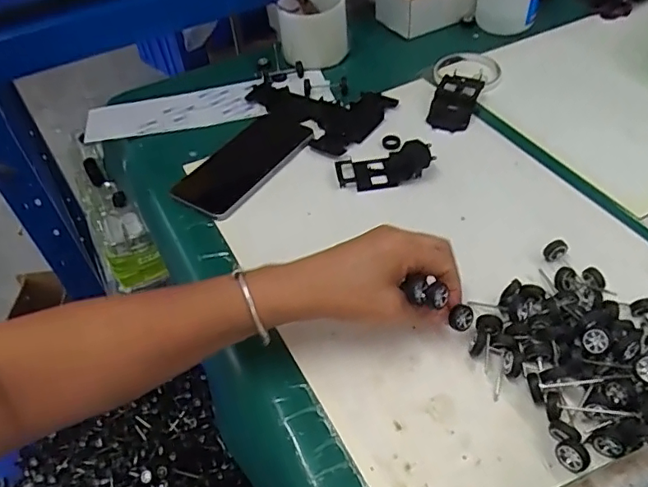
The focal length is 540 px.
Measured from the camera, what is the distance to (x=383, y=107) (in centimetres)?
62.1

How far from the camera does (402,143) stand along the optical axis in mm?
569

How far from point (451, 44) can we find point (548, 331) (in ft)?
1.626

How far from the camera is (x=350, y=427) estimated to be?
14.66 inches

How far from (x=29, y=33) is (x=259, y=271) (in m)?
0.403

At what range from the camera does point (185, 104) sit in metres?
0.672

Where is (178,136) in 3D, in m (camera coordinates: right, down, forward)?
(-0.175, -0.128, 0.646)

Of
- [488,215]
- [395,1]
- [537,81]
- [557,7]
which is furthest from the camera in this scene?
[557,7]

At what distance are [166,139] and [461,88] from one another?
0.351 m

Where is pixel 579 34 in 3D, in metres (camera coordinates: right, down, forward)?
(0.337, -0.276, 0.711)

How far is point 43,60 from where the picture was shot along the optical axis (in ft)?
2.020

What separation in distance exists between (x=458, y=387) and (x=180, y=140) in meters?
0.442

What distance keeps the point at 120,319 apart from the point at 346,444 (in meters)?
0.172

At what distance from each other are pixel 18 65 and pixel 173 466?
0.615 m

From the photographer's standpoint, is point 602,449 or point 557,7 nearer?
point 602,449

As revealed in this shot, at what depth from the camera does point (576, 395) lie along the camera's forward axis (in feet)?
1.215

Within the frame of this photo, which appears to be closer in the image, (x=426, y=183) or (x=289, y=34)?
(x=426, y=183)

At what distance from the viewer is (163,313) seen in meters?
0.359

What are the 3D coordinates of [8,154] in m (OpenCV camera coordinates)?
(-0.399, -0.113, 0.681)

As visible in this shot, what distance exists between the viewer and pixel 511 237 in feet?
1.547

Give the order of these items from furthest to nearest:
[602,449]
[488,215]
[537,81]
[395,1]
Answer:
[395,1] > [537,81] > [488,215] > [602,449]

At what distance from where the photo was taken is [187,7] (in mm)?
690

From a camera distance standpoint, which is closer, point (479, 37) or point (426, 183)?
point (426, 183)
